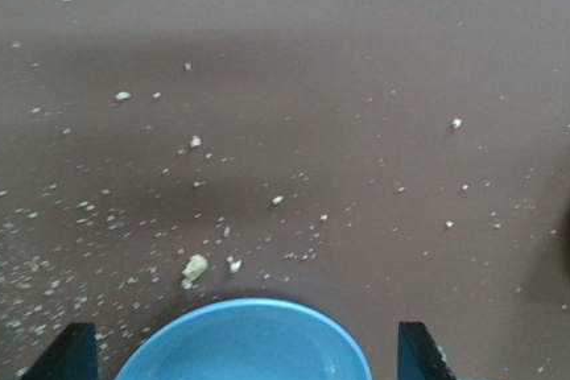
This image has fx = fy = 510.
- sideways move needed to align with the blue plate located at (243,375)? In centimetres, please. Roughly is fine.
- left: 2 cm
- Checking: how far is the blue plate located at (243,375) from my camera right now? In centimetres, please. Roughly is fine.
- 38 cm
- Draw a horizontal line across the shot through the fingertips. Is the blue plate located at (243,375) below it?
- yes
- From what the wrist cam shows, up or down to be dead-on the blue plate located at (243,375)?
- down
